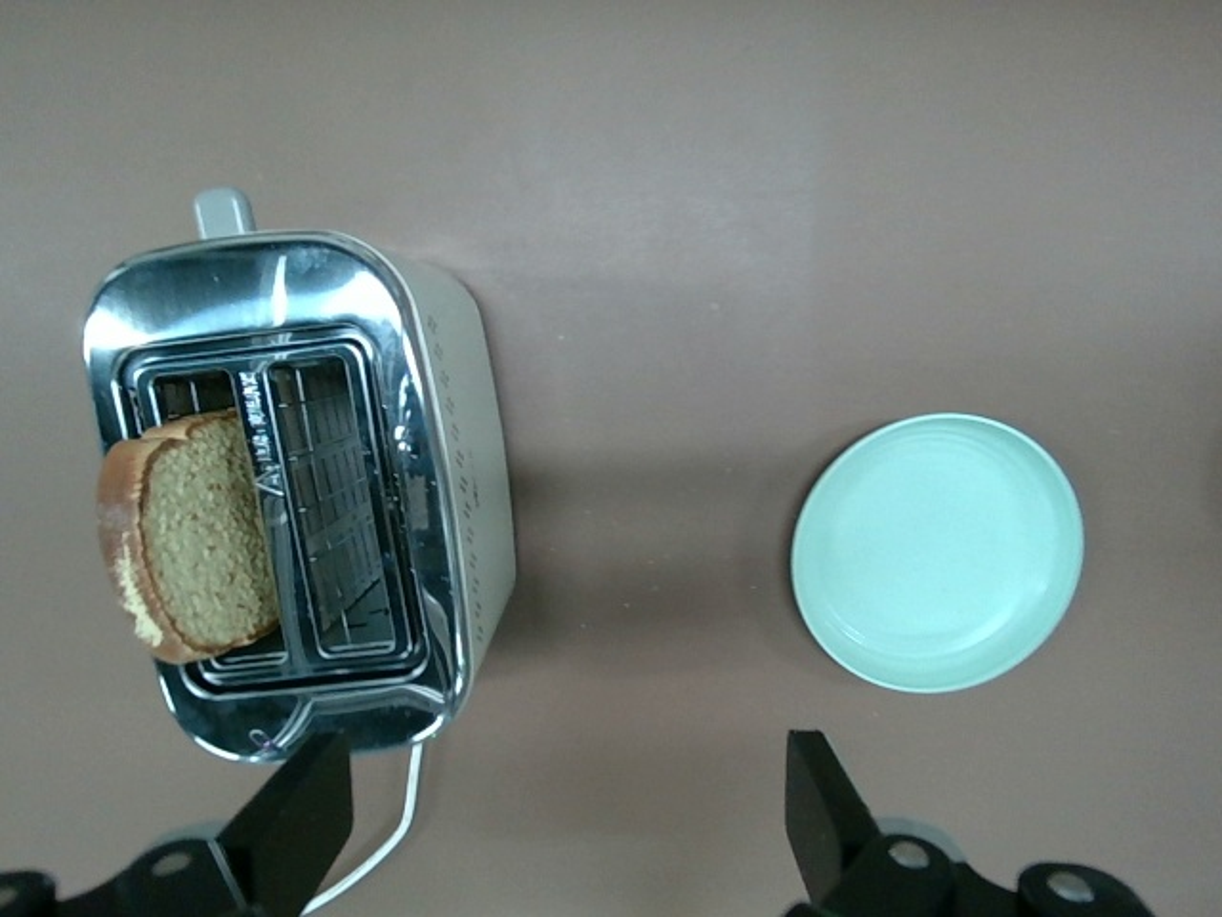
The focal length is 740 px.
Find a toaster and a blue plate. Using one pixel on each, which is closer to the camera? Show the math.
Toaster: pixel (346, 352), depth ≈ 32.2 cm
Blue plate: pixel (940, 533), depth ≈ 51.9 cm
Compare the depths: 32.2 < 51.9
Answer: toaster
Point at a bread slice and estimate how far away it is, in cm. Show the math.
Location: (180, 530)
Opposite edges: (160, 427), (206, 658)
Size in pixels = √((206 - 160)² + (658 - 427)²) = 236 px
Physical size ≈ 10.2 cm
Depth = focal length × physical size / size in pixels = 740 × 10.2 / 236 = 32.0 cm
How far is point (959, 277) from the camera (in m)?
0.492
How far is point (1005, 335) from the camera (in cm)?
49.9
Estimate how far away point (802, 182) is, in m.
0.481
